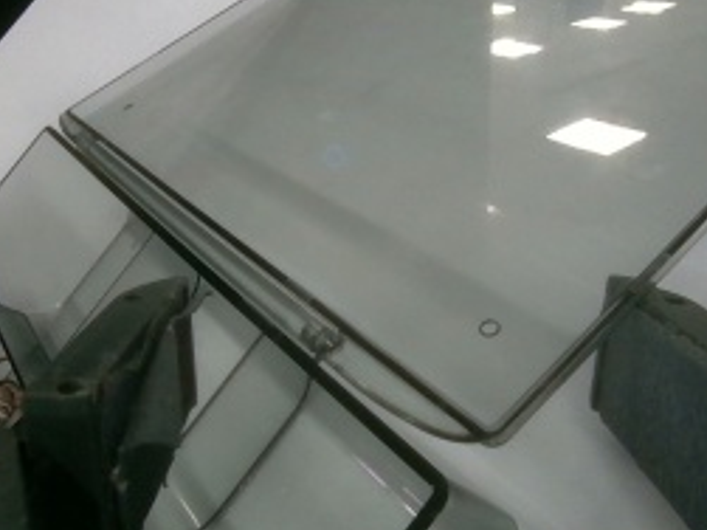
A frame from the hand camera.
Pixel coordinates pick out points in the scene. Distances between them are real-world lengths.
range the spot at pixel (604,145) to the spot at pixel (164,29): 228 mm.
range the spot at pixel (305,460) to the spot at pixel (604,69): 118 mm.
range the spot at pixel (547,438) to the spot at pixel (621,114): 76 mm.
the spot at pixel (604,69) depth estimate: 151 mm.
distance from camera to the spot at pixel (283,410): 148 mm.
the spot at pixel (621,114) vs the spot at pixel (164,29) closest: The spot at pixel (621,114).
